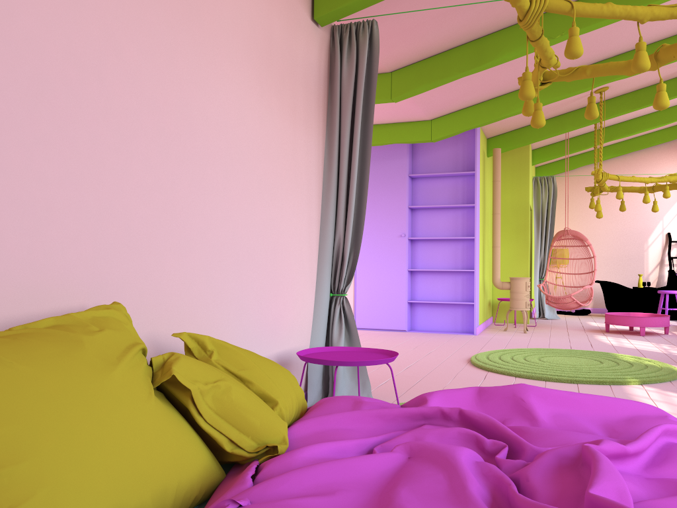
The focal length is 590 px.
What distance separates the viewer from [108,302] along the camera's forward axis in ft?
7.30

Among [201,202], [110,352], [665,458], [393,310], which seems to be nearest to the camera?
[110,352]

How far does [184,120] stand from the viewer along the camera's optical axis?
2677 millimetres

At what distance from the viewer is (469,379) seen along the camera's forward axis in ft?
16.5

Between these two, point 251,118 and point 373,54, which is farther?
point 373,54

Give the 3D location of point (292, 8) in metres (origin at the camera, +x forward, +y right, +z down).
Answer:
(3.76, -0.29, -1.61)

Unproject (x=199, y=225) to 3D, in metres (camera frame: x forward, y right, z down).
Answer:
(2.79, -0.66, -0.17)

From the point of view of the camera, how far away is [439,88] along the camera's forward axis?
6726mm

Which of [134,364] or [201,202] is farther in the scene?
[201,202]

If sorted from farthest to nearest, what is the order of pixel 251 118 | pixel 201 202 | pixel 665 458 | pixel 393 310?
pixel 393 310
pixel 251 118
pixel 201 202
pixel 665 458

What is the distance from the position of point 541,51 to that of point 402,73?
2269mm

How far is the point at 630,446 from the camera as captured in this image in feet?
5.31

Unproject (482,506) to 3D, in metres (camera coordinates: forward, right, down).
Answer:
(1.38, 0.34, 0.58)

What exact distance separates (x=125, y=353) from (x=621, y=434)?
1713 millimetres

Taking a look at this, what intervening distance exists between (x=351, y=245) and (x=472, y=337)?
440 cm

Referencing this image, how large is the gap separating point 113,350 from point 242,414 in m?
0.46

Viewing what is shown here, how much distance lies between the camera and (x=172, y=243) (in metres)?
2.60

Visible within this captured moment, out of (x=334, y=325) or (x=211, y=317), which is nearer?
(x=211, y=317)

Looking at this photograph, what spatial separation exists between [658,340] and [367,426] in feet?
24.1

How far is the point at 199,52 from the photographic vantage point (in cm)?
279

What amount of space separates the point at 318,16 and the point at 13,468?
3543 millimetres

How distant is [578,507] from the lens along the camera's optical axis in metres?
1.40

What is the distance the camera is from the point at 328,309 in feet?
13.8
